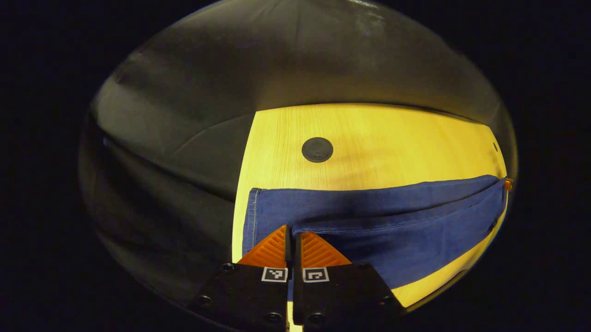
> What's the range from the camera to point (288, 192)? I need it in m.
approximately 0.203 m
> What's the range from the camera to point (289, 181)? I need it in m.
approximately 0.216 m
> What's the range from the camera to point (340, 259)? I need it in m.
approximately 0.080 m
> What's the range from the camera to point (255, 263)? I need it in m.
approximately 0.078 m
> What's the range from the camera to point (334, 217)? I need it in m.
approximately 0.177 m
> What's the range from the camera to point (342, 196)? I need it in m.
approximately 0.189 m
